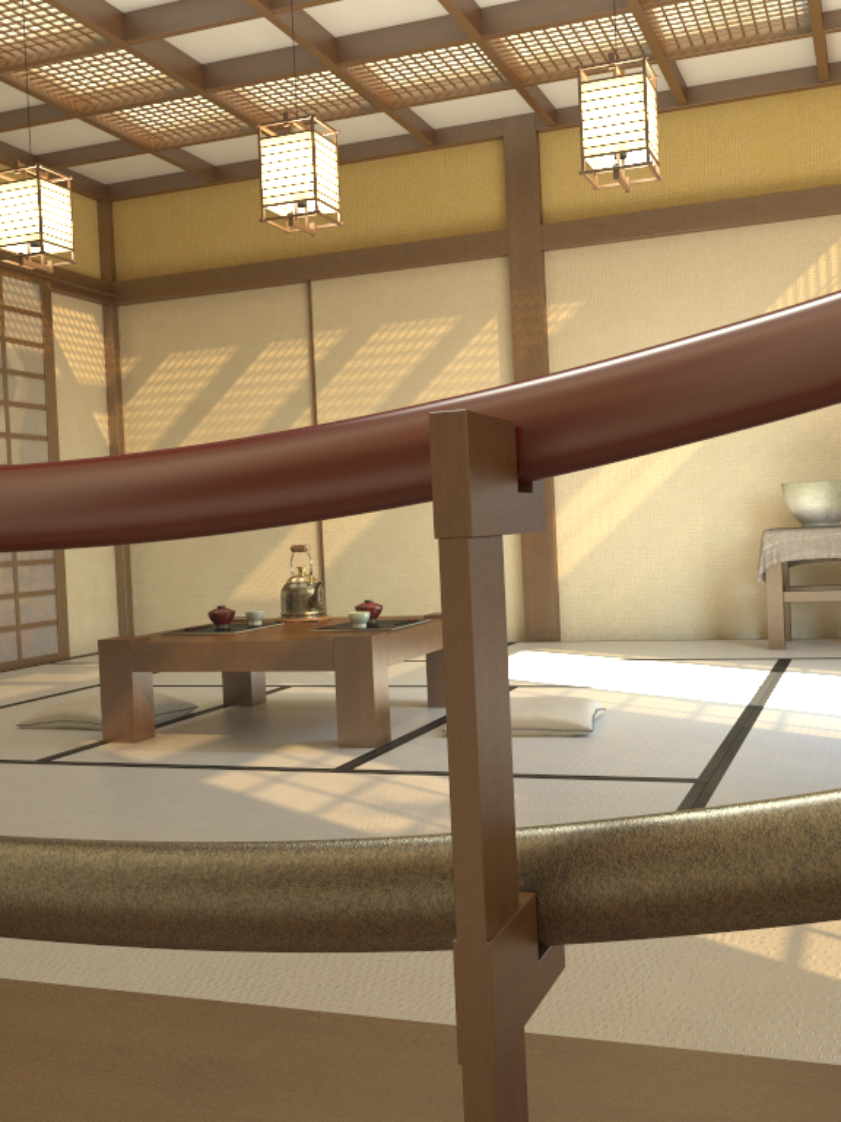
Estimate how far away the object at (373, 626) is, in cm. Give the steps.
Edges: (313, 628), (429, 621)
Actual span ≈ 41.2 cm
Apparent span = √((429 - 313)² + (628 - 621)²) = 116 px
Focal length ≈ 1290 px
Distance from the camera = focal length · actual span / apparent span = 1290 · 41.2 / 116 = 458.2 cm
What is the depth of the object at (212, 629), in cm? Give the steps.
Edges: (162, 632), (282, 624)
Actual span ≈ 44.4 cm
Apparent span = √((282 - 162)² + (632 - 624)²) = 120 px
Distance from the camera = focal length · actual span / apparent span = 1290 · 44.4 / 120 = 477.3 cm
